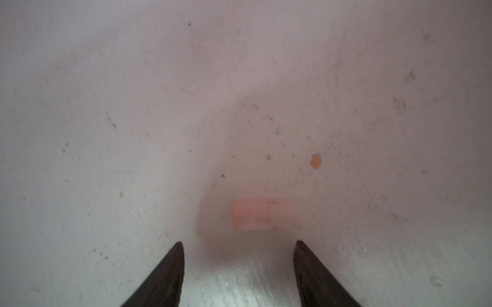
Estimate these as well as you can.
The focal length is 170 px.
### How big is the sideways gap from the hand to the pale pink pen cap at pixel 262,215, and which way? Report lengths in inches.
right 0.7 in

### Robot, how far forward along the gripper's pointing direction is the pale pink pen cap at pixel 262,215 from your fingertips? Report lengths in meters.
0.014 m

